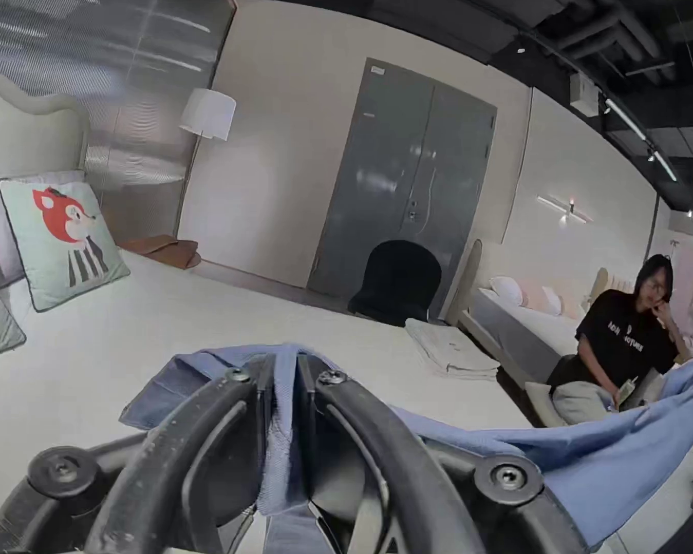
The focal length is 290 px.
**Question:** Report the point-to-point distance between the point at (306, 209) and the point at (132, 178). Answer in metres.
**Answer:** The direct distance between the point at (306, 209) and the point at (132, 178) works out to 1.53m.

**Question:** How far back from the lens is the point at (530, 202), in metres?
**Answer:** The range from the camera to the point at (530, 202) is 2.84m.

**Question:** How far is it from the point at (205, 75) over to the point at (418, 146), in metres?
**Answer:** The direct distance between the point at (205, 75) and the point at (418, 146) works out to 2.11m.

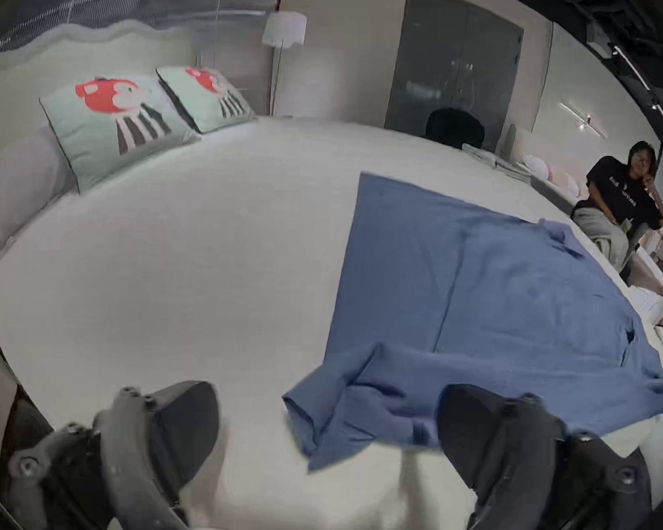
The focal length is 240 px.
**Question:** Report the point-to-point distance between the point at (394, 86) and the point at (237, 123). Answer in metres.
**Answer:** The direct distance between the point at (394, 86) and the point at (237, 123) works out to 2.21m.

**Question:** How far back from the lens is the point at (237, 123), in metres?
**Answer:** The range from the camera to the point at (237, 123) is 0.90m.

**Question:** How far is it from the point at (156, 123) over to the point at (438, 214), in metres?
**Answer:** The direct distance between the point at (156, 123) and the point at (438, 214) works out to 0.72m.

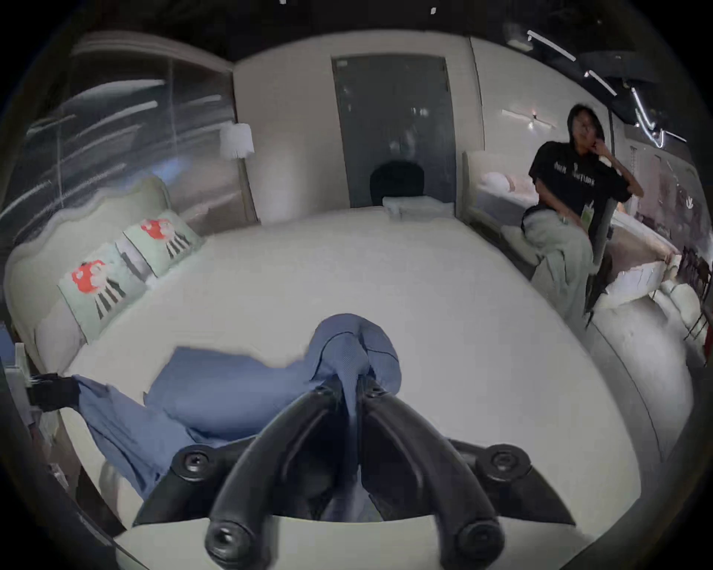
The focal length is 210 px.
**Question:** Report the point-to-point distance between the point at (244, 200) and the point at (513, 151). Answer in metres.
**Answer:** The direct distance between the point at (244, 200) and the point at (513, 151) works out to 3.81m.

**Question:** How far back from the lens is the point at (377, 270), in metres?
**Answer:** The range from the camera to the point at (377, 270) is 0.53m.

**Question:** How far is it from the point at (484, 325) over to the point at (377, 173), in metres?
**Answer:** The direct distance between the point at (484, 325) and the point at (377, 173) works out to 1.77m.

